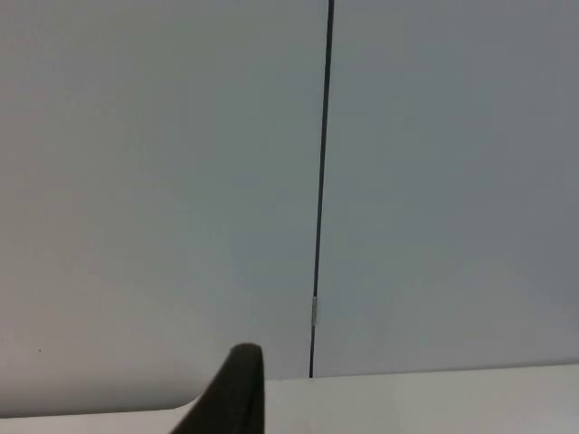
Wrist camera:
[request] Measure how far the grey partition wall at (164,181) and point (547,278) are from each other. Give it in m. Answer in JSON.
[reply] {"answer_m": 0.387}
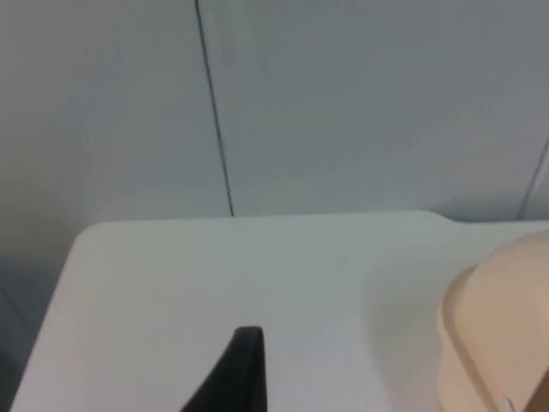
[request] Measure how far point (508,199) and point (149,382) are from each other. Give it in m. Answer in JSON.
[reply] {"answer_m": 0.508}
